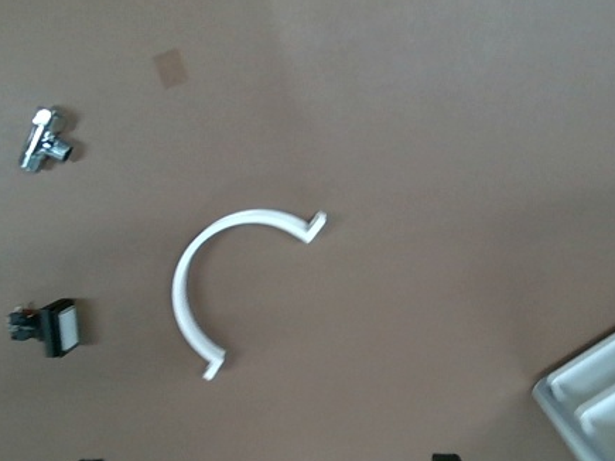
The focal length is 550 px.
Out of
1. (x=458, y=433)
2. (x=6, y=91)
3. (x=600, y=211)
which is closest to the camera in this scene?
(x=6, y=91)

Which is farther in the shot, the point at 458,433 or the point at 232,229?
the point at 458,433

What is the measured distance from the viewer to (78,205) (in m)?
0.525

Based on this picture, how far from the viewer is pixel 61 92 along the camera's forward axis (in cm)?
50.5

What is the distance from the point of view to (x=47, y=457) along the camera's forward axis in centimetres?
57.4

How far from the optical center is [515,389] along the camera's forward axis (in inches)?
22.66

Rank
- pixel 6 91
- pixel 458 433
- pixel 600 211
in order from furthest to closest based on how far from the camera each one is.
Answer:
pixel 458 433
pixel 600 211
pixel 6 91

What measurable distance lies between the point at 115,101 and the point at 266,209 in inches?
6.71

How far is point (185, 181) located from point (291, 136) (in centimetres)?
10.9

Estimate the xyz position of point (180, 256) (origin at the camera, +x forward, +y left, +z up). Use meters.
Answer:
(0.538, 0.125, -0.026)

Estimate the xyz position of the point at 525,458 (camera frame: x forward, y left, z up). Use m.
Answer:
(0.592, -0.242, -0.254)

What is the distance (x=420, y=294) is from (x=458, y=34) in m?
0.248

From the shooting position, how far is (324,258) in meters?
0.543

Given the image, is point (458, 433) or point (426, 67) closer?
point (426, 67)

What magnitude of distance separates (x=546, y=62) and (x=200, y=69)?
12.57 inches

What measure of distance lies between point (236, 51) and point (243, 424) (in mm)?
376

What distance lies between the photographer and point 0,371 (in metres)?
0.554

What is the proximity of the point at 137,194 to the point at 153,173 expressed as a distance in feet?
0.084

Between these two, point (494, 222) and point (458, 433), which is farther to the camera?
point (458, 433)

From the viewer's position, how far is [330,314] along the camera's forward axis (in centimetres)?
55.4

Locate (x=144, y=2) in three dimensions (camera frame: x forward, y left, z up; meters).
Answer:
(0.493, 0.144, 0.201)

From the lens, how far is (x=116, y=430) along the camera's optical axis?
0.571 metres

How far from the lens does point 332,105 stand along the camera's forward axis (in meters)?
0.515
